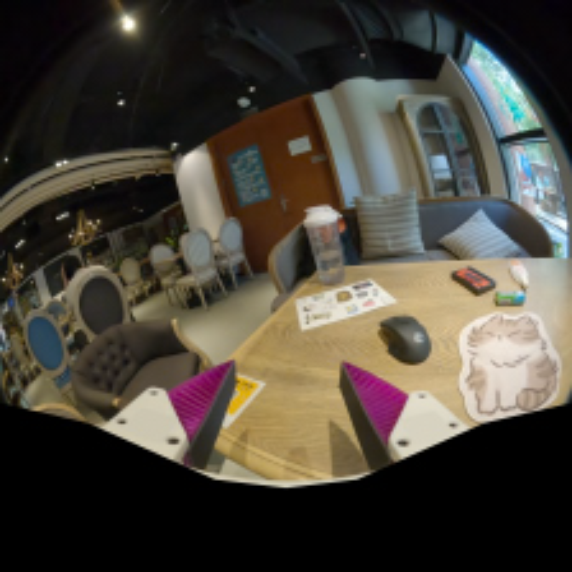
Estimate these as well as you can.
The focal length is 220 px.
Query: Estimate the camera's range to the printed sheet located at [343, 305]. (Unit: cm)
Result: 51.0 centimetres
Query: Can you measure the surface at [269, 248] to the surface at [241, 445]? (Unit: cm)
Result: 344.0 centimetres
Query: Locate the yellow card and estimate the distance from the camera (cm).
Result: [246, 391], 32.7 centimetres
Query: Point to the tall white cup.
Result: [325, 246]
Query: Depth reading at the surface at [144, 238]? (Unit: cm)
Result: 558.9 centimetres
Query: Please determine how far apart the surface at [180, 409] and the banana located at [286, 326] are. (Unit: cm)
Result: Banana not visible
